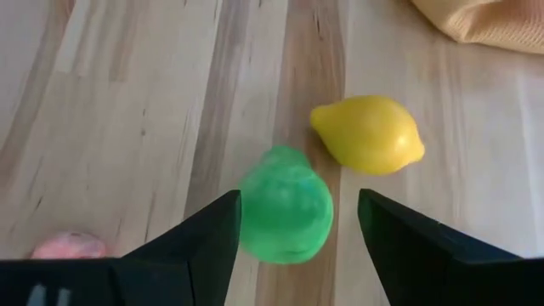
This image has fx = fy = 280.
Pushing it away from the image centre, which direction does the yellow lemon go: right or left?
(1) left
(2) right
2
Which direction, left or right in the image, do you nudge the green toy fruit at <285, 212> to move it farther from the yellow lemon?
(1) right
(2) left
2
